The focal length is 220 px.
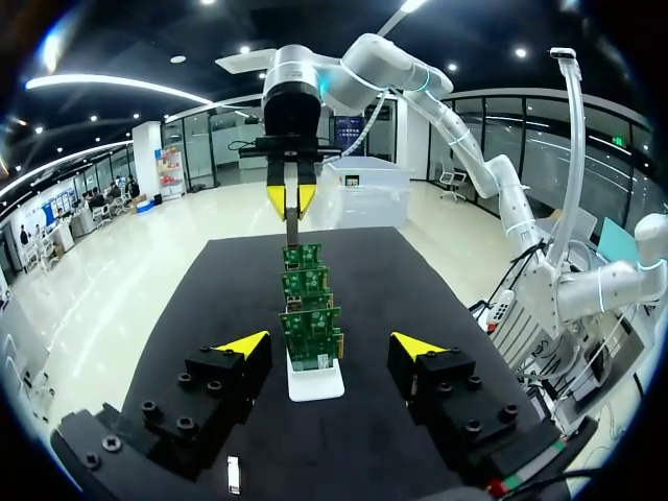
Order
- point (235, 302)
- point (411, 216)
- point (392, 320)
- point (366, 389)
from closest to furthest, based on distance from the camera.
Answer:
point (366, 389)
point (392, 320)
point (235, 302)
point (411, 216)

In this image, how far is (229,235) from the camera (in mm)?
2497

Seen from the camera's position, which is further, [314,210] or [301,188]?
[314,210]

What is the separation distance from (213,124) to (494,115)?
6413 mm

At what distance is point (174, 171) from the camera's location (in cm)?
419.5

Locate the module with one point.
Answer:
[233,474]

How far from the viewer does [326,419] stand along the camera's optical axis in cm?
23.4

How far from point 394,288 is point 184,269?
218.3 centimetres

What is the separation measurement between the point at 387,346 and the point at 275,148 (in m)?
0.352

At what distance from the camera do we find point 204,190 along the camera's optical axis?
16.103 feet

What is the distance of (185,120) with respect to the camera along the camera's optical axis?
12.827ft

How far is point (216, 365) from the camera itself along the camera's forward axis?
2.41 inches

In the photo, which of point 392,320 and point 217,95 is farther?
point 217,95

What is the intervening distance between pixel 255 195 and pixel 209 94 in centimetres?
295.8

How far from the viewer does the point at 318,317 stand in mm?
227

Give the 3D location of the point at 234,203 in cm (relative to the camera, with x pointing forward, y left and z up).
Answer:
(376.8, 192.6, 96.5)

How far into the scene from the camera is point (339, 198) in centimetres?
238.5

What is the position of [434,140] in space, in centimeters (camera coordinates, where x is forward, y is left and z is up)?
(464.0, -249.9, 288.6)
